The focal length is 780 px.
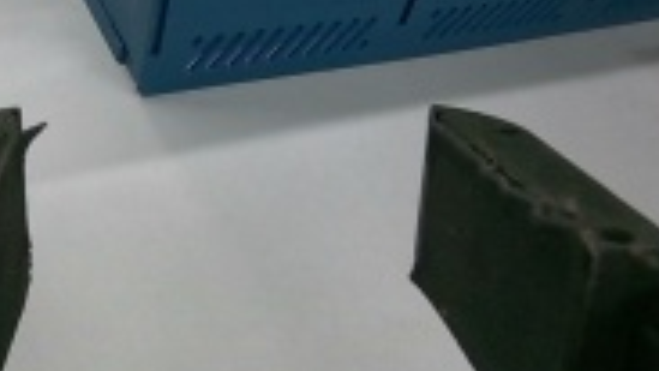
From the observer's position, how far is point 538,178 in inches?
3.53

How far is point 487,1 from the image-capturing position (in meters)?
0.26

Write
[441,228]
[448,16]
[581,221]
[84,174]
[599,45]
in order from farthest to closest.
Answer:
[599,45], [448,16], [84,174], [441,228], [581,221]

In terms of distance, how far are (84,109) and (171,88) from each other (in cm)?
2.6

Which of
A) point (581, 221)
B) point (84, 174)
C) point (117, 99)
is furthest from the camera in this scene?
point (117, 99)

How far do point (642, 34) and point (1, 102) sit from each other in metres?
0.24

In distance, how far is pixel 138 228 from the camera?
186 millimetres

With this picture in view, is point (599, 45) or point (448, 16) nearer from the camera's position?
point (448, 16)

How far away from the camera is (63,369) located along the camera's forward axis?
6.13 inches

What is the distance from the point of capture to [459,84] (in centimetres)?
26.4

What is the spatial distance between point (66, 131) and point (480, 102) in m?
0.13

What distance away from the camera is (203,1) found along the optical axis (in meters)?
0.20

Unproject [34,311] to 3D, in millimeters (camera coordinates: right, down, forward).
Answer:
(-63, 27, 162)

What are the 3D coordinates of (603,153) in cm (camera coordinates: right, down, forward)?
(8.1, -1.1, 26.1)

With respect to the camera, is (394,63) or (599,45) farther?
(599,45)

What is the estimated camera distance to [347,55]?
248 millimetres

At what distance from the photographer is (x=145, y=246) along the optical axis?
0.18 meters

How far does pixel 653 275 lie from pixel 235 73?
0.17 m

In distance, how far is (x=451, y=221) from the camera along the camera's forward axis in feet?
0.33

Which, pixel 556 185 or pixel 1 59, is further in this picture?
pixel 1 59

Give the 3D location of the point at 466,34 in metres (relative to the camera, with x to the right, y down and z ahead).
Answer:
(0.044, -0.051, 0.272)

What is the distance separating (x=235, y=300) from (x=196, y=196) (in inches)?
1.24

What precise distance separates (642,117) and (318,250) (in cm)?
13.8
